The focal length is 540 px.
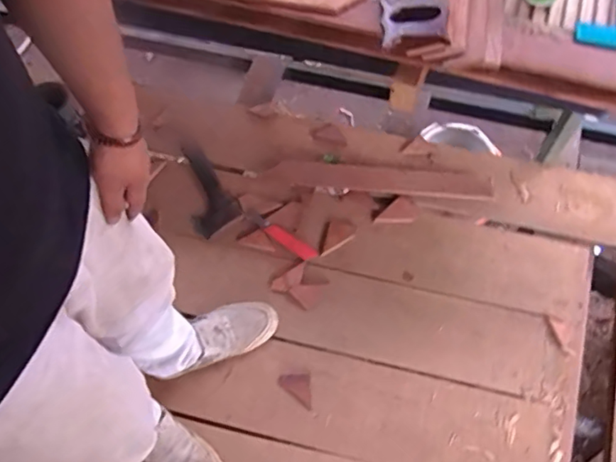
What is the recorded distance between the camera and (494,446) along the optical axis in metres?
1.06

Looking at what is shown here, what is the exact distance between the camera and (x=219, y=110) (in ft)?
4.68

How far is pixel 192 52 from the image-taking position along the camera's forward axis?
4.890ft

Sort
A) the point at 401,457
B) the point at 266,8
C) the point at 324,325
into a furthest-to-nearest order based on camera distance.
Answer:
the point at 324,325 > the point at 401,457 > the point at 266,8

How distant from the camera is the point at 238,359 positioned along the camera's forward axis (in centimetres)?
117.0

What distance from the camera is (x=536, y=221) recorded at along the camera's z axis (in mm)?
1259

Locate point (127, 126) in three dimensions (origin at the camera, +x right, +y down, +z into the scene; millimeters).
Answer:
(-181, -105, 559)

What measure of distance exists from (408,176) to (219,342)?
596 millimetres

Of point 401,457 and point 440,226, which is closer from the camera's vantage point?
point 401,457

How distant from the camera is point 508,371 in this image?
1101 mm

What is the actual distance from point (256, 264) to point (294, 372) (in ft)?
0.86

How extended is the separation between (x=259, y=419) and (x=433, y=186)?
66.5cm

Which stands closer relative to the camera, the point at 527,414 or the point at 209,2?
the point at 209,2

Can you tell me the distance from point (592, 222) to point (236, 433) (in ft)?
3.02

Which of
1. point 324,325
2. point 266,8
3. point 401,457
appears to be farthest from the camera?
point 324,325

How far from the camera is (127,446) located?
2.077 ft

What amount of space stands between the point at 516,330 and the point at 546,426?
0.652ft

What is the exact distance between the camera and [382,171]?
4.381ft

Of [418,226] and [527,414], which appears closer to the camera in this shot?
[527,414]

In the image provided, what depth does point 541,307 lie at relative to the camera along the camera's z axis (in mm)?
1170

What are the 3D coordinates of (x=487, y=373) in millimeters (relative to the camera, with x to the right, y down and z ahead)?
(374, 298, 1112)

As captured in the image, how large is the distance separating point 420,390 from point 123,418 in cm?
67.8

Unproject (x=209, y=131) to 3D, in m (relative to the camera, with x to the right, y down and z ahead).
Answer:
(-0.247, -0.251, 1.391)
